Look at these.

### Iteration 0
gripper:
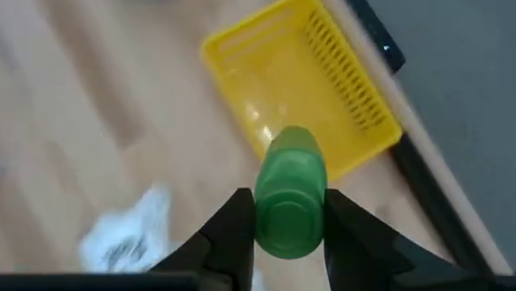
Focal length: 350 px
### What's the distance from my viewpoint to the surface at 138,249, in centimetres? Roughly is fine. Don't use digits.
Twenty-nine centimetres.


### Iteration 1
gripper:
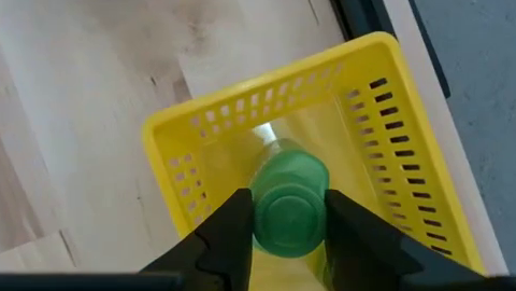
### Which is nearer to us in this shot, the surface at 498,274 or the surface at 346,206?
The surface at 346,206.

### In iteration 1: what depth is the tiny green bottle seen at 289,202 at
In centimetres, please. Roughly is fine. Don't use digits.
Nine centimetres.

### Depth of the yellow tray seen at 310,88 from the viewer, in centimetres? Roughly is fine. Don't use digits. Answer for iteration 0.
Thirty-four centimetres.

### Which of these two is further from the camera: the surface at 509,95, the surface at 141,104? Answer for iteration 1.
The surface at 509,95.

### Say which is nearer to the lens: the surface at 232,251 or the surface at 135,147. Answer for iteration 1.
The surface at 232,251.

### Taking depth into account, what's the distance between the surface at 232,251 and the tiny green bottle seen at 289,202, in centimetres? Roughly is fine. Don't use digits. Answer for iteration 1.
Three centimetres.

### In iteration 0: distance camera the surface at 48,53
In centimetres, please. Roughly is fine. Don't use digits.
Thirty-four centimetres.

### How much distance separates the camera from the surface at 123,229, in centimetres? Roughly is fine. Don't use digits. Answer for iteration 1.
Nineteen centimetres.

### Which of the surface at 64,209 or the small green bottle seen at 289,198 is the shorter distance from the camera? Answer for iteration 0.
The small green bottle seen at 289,198.

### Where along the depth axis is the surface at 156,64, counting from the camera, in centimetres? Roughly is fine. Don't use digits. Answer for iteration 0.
Thirty-four centimetres.

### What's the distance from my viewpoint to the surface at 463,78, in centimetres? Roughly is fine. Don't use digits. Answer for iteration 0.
One hundred twenty-five centimetres.

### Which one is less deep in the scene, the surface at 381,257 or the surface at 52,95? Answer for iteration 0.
The surface at 381,257.

